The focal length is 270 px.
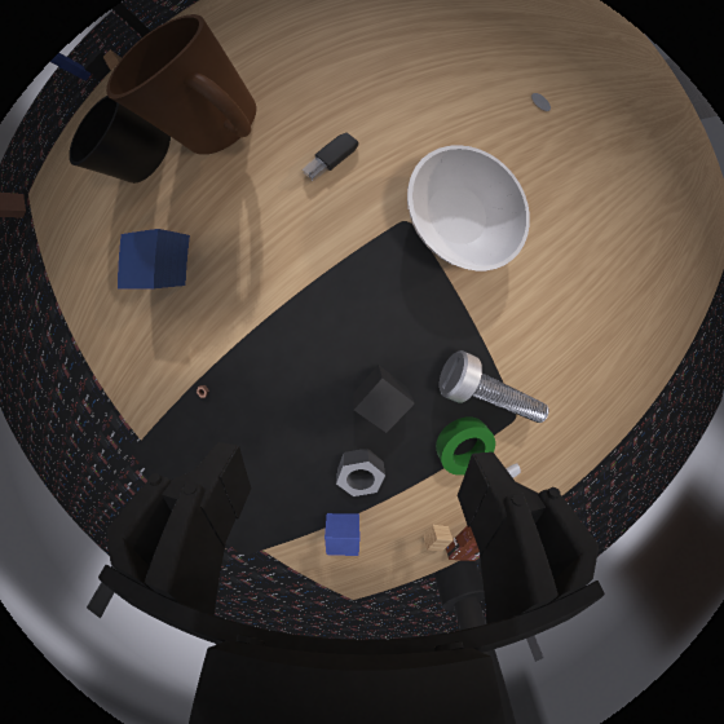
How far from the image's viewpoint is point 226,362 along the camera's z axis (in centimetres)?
20.8

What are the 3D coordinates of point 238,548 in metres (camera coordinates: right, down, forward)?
(-0.172, 0.261, 0.285)

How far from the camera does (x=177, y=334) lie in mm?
200

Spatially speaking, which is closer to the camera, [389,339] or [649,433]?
[389,339]

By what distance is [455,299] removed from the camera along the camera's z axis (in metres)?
0.199

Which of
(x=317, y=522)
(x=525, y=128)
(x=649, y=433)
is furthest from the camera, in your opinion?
(x=649, y=433)

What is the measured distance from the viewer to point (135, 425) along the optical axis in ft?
0.743

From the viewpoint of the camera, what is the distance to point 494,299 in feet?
0.656

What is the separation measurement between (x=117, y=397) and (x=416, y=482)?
1.138ft

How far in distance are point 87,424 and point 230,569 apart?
1574 millimetres

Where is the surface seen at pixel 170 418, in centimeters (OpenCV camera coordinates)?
(-19.6, 5.7, 22.3)

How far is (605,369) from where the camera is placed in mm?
223

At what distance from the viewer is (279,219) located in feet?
0.582

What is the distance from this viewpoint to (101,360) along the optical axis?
0.203 m

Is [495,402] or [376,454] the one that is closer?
[495,402]

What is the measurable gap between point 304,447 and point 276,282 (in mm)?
146

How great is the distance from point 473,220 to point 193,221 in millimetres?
227
